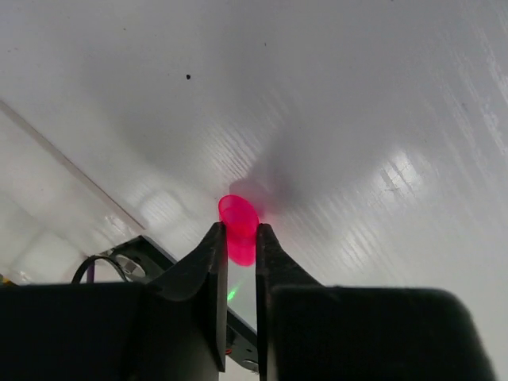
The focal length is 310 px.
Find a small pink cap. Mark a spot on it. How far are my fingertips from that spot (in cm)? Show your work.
Where the fingertips would meet: at (243, 229), depth ≈ 14.9 cm
Small pink cap: at (237, 218), depth ≈ 14.9 cm
Forward = object depth − fingertip depth = 14.9 − 14.9 = 0.0 cm
Right of the fingertips ≈ -0.3 cm
Down from the fingertips ≈ -0.5 cm
Distance = √(forward² + right² + down²) = √(0.0² + (-0.3)² + (-0.5)²) = 0.6 cm
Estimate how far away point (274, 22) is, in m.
0.090
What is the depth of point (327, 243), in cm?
14.9
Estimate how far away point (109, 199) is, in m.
0.208
